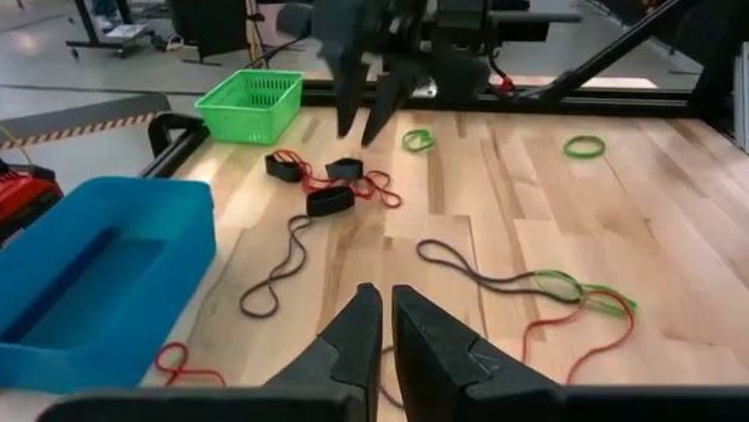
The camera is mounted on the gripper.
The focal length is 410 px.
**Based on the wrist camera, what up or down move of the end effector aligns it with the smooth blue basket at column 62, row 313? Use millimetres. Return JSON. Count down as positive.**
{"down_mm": 122}

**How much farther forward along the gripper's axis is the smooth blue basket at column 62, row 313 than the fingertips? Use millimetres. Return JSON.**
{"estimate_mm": 192}

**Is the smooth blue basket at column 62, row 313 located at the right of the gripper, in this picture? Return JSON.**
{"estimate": false}

